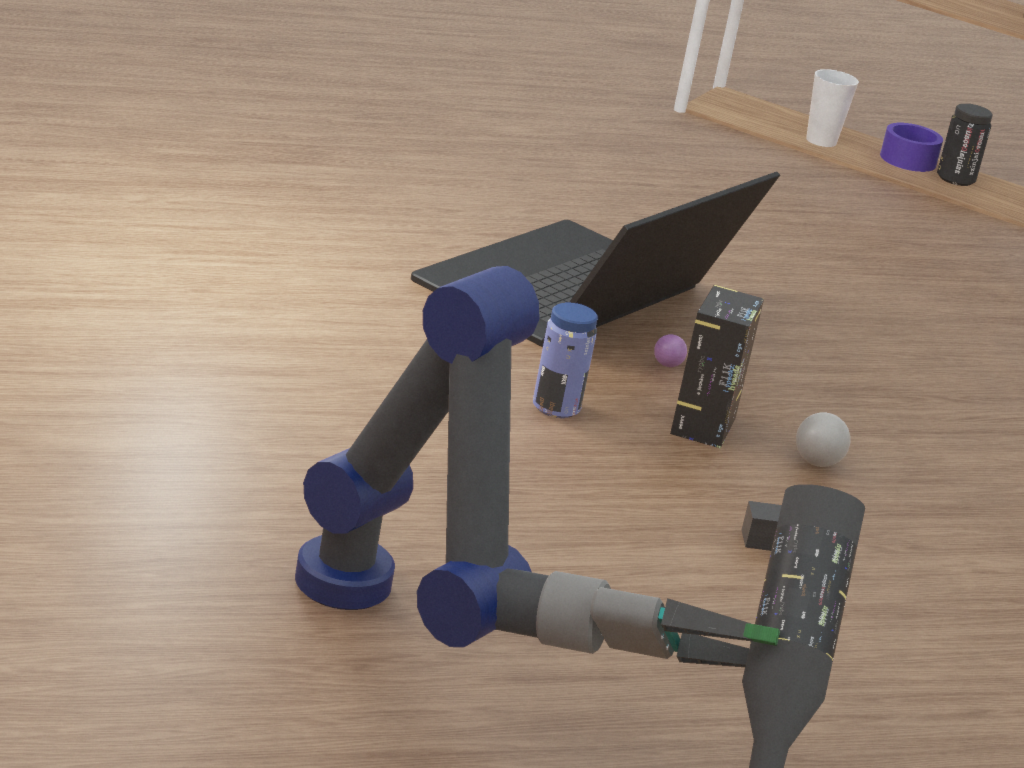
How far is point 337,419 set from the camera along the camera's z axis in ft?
9.13

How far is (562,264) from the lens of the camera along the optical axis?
326.8 cm

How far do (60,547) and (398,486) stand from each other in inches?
14.19

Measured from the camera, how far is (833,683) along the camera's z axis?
2450 millimetres

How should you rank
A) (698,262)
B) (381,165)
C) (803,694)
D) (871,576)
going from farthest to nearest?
(381,165), (698,262), (871,576), (803,694)

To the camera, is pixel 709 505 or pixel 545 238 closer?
pixel 709 505

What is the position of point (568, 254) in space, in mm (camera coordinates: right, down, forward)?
(80, -183, 3306)

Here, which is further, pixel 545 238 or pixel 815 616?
pixel 545 238

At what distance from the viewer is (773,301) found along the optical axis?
10.859 ft

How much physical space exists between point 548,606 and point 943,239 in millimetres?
1661

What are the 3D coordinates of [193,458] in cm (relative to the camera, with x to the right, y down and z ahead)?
(-35.9, 8.4, 264.3)

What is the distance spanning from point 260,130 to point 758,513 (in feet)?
4.04

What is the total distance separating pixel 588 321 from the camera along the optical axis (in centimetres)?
282.5

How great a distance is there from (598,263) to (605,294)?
105 mm

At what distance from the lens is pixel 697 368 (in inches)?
112.07

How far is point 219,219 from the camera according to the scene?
10.634ft

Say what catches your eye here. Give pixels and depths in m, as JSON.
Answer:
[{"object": "ball", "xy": [670, 350], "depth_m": 3.035}, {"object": "box", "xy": [716, 366], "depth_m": 2.838}]

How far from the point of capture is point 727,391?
284.7 cm
